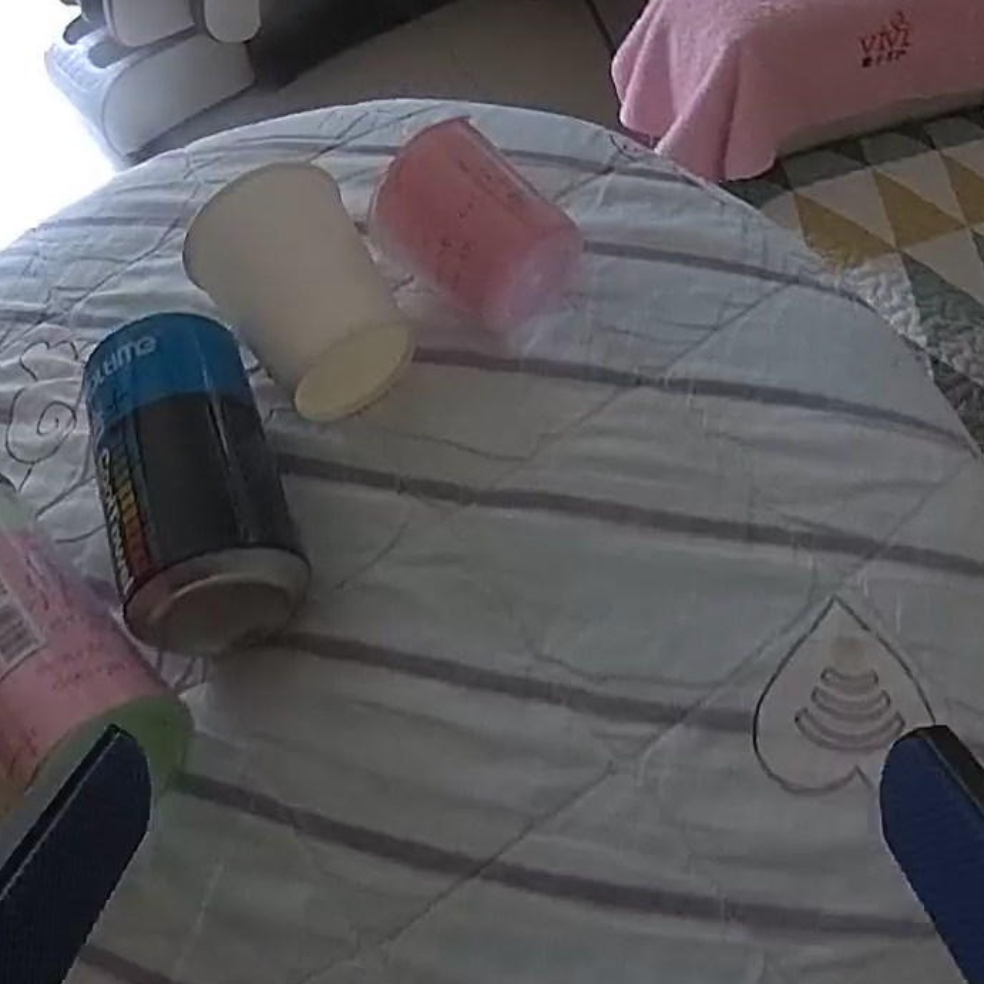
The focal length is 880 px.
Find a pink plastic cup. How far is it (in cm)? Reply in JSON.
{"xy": [476, 231], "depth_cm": 32.8}
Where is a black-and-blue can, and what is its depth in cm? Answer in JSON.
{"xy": [191, 487], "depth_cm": 26.9}
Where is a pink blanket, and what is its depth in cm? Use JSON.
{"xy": [852, 32], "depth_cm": 78.3}
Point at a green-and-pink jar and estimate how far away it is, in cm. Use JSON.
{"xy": [20, 637], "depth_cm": 23.9}
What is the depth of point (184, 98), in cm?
162.4
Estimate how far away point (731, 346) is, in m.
0.347
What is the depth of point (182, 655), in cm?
30.2
